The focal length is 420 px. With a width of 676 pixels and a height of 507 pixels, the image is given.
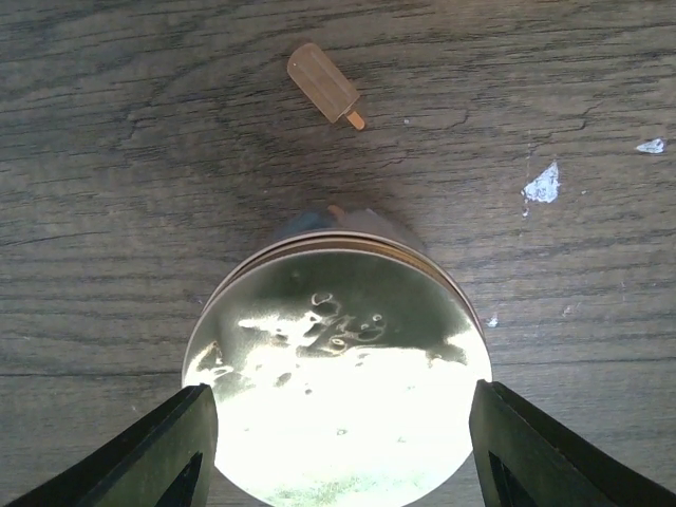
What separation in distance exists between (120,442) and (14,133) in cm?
14.8

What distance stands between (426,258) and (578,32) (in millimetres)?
108

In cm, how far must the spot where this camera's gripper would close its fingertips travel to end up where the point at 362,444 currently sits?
2.5

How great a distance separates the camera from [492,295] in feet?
0.571

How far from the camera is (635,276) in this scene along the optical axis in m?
0.172

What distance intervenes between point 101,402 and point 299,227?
12.6cm

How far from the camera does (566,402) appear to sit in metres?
0.189

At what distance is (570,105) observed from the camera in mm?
152

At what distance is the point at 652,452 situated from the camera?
0.197m

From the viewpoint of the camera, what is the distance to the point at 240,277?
0.328ft

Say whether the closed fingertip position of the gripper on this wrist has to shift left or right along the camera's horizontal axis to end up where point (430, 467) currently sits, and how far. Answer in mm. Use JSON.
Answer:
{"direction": "right", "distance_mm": 24}

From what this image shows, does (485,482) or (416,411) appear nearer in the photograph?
(485,482)

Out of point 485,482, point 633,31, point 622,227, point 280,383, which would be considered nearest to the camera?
point 485,482

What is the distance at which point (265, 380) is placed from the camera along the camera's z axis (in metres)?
0.107

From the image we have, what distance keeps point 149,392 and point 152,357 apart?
0.018 metres

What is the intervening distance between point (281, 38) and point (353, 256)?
95mm

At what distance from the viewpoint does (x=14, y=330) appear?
7.02 inches

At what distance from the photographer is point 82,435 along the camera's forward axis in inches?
7.65

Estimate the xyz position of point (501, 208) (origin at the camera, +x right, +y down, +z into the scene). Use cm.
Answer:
(6.3, -1.9, 16.4)

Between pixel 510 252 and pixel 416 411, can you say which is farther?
pixel 510 252

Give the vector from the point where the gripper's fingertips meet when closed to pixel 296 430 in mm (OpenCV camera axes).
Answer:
(-13, 12, 17)

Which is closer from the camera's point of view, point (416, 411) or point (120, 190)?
point (416, 411)

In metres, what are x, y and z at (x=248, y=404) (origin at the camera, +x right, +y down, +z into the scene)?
(-0.025, 0.039, 0.109)

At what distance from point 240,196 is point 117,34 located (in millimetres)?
71

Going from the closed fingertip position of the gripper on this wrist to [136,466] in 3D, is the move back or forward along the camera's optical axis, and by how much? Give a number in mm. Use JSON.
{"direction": "back", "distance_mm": 35}

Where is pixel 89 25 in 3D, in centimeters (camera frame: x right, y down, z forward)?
(-9.0, -8.2, 14.5)

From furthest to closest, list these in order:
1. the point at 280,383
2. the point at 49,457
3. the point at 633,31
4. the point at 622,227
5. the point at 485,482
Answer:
1. the point at 49,457
2. the point at 622,227
3. the point at 633,31
4. the point at 280,383
5. the point at 485,482
